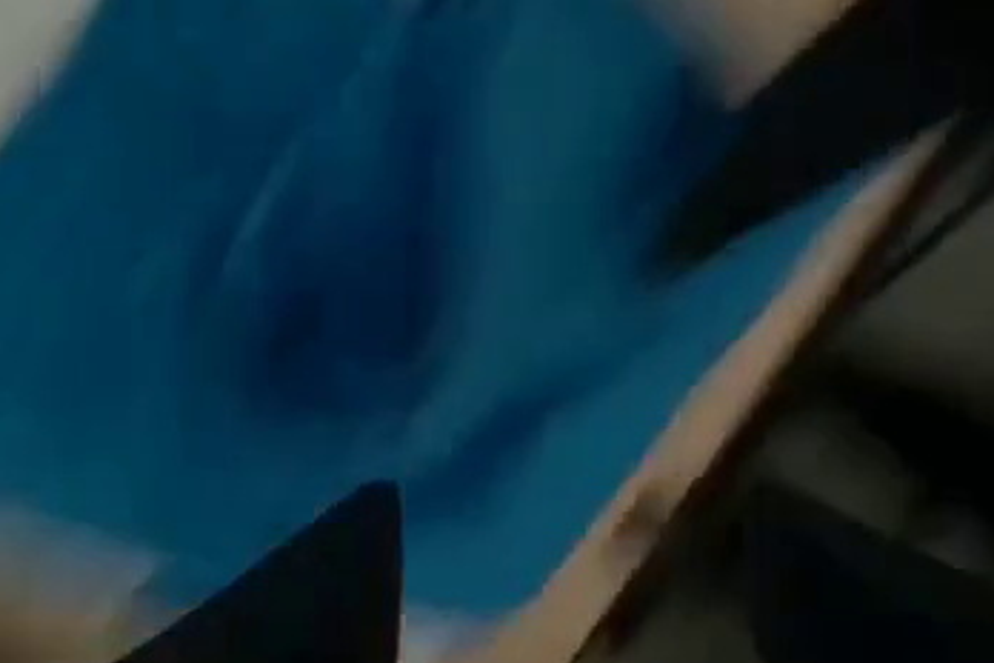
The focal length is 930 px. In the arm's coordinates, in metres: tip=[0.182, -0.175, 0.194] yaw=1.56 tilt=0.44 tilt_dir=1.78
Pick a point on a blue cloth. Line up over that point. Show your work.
Blue cloth: at (241, 267)
Spot straight below the gripper: (273, 275)
Offset right in the image ≈ -0.009 m
Offset up in the image ≈ 0.003 m
Image right, in the arm's axes = (cos(yaw), sin(yaw)) = (cos(1.56), sin(1.56)) = (0.011, 1.000)
Image up, in the arm's axes = (-sin(yaw), cos(yaw)) = (-1.000, 0.011)
Move = offset right × image right + offset up × image up = -0.009 × (0.011, 1.000) + 0.003 × (-1.000, 0.011) = (-0.003, -0.009) m
Goal = tip + move = (0.182, -0.175) + (-0.003, -0.009) = (0.179, -0.184) m
Distance to move = √((-0.003)² + (-0.009)²) = 0.009 m
Lined up before the move (within 0.02 m)? 0.009 < 0.02, so yes
